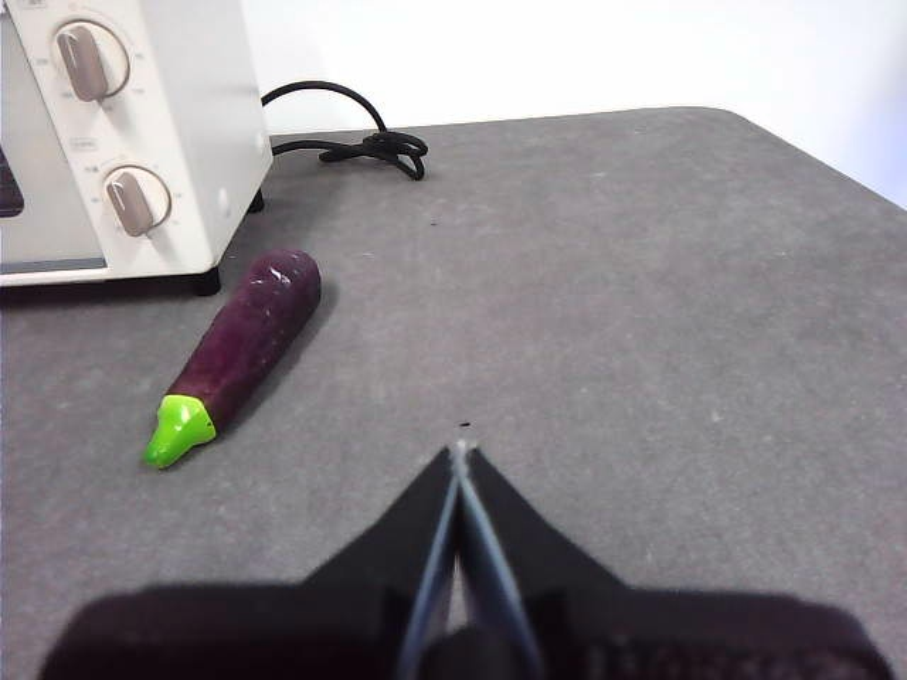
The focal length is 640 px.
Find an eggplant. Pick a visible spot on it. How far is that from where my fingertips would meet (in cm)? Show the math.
Where the fingertips would meet: at (464, 460), depth ≈ 13.4 cm
Eggplant: at (252, 329), depth ≈ 33.5 cm
Forward = object depth − fingertip depth = 33.5 − 13.4 = 20.1 cm
Right of the fingertips ≈ -11.1 cm
Down from the fingertips ≈ -3.0 cm
Total distance = √(forward² + right² + down²) = √(20.1² + (-11.1)² + (-3.0)²) = 23.2 cm
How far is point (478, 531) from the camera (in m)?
0.099
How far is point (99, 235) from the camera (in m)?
0.379
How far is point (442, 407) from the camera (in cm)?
32.8
